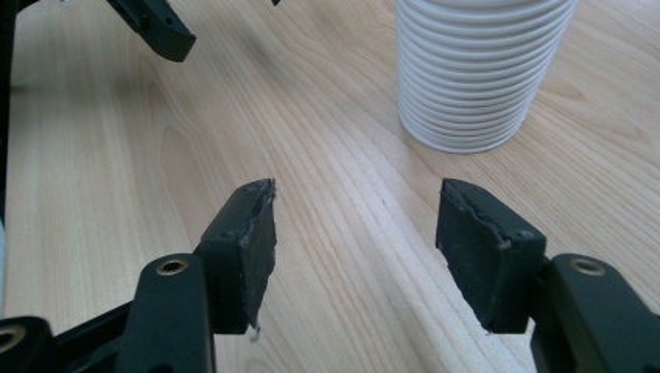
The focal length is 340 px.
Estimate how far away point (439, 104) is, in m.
0.160
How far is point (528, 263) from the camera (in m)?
0.069
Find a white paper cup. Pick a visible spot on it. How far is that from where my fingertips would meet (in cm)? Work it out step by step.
Where the fingertips would meet: at (356, 205), depth ≈ 11.2 cm
White paper cup: at (477, 45), depth ≈ 12.7 cm
Forward = object depth - fingertip depth = 12.7 - 11.2 = 1.5 cm
Right of the fingertips ≈ 4.7 cm
Down from the fingertips ≈ -6.0 cm
Distance = √(forward² + right² + down²) = √(1.5² + 4.7² + (-6.0)²) = 7.8 cm
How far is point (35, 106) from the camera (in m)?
0.293
